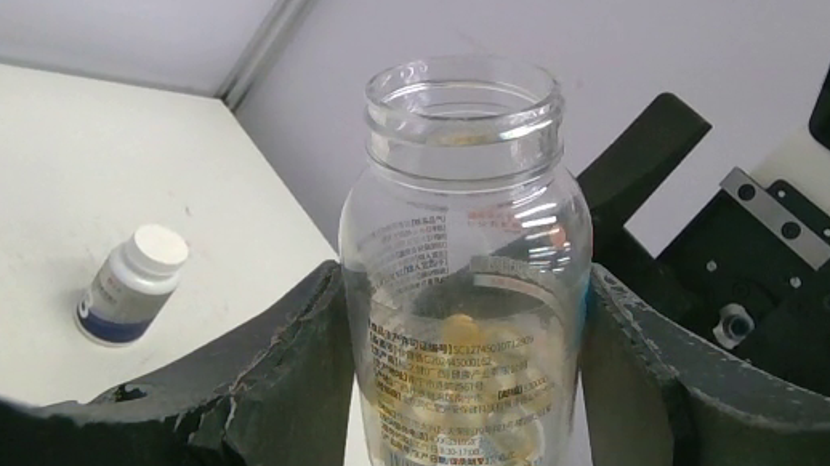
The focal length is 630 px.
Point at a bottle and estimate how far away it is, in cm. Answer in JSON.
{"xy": [463, 239], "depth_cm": 10.8}
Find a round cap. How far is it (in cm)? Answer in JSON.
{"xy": [154, 250], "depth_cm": 43.2}
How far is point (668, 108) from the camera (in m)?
0.226
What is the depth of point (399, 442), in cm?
12.9
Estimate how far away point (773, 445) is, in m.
0.051
